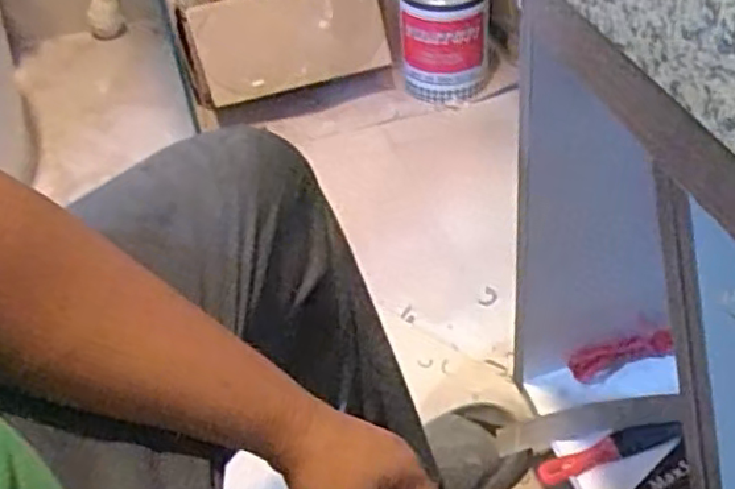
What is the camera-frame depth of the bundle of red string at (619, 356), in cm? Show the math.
Opposite edges: (569, 370), (671, 334)
Actual span parallel to the image plane ~ 11.4 cm
Apparent span = sqrt((671 - 569)**2 + (370 - 334)**2) = 108 px
Focal length ~ 830 px
Depth = focal length * actual span / apparent span = 830 * 11.4 / 108 = 87.6 cm
